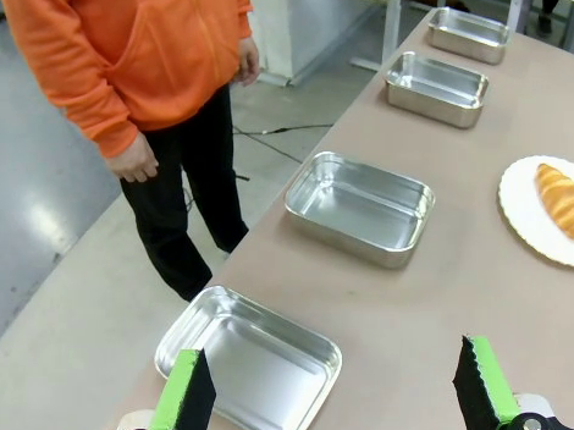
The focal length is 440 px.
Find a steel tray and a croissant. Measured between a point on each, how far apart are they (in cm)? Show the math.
Steel tray: pixel (249, 363), depth ≈ 50.3 cm
Croissant: pixel (561, 199), depth ≈ 59.0 cm
Offset in the image plane ≈ 49.7 cm
Depth offset = 59.0 − 50.3 = 8.7 cm
Straight-line distance = √(offset in the image plane² + depth offset²) = √(49.7² + 8.7²) = 50.5 cm
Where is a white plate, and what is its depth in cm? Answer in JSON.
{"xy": [520, 213], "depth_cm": 60.7}
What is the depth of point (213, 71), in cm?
79.9
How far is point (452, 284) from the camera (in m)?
0.555
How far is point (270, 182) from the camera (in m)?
1.908
